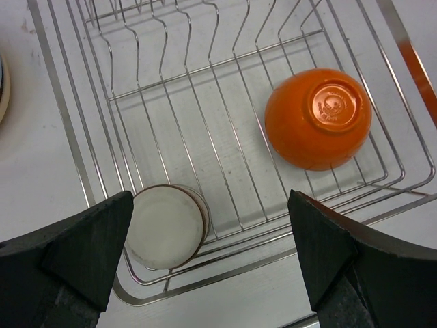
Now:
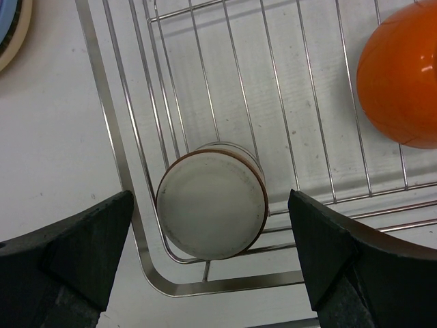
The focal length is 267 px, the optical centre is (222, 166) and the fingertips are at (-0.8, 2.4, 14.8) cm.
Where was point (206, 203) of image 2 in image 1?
[159, 223]
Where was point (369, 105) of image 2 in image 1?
[279, 145]
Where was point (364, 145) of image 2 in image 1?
[282, 176]
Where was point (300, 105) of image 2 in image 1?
[231, 151]
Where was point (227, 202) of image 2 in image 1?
[174, 221]
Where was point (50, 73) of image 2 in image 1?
[23, 146]
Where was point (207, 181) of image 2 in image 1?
[158, 207]
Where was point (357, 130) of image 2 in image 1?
[274, 166]
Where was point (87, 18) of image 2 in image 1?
[64, 103]
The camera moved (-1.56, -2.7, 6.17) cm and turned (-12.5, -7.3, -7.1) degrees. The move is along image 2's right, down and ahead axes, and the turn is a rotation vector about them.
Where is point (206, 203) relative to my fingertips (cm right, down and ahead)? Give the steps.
In image 1: (159, 223)
Lens distortion: small
Without the rotation = (159, 223) rotated by (12.5, 7.3, 7.1) degrees = (192, 158)
Disparity in y = 158 - 203 = -45 px
Pixels from centre = 158 - 166 = -8 px
Depth = (focal length · move down - pixels from centre · move ahead) / disparity = (267 · (-2.7) - (-8) · 6.17) / (-45) = (-720.9 - (-49.36)) / (-45) = -671.54 / (-45) = 14.9 cm
Right of the camera = (x - centre x) · depth / focal length = (206 - 222) · 14.9 / 267 = -0.9 cm
Down from the camera = (y - centre y) · depth / focal length = (203 - 166) · 14.9 / 267 = 2.1 cm
From the fingertips = (right, down, depth) - fingertips = (-0.9, 2.1, 14.9) - (-0.8, 2.4, 14.8) = (-0.1, -0.3, 0.1) cm
Between the fingers? yes
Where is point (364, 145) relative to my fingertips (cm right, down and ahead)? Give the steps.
In image 1: (282, 176)
Lens distortion: small
Without the rotation = (282, 176) rotated by (12.5, 7.3, 7.1) degrees = (322, 127)
Disparity in x = 322 - 364 = -42 px
Pixels from centre = 322 - 222 = 100 px
Depth = (focal length · move right - pixels from centre · move ahead) / disparity = (267 · (-1.56) - 100 · 6.17) / (-42) = (-416.52 - 617) / (-42) = -1033.52 / (-42) = 24.6 cm
Right of the camera ≈ 13.3 cm
Down from the camera ≈ -1.9 cm
From the fingertips = (right, down, depth) - fingertips = (13.3, -1.9, 24.6) - (-0.8, 2.4, 14.8) = (14.1, -4.3, 9.8) cm
Between the fingers? no
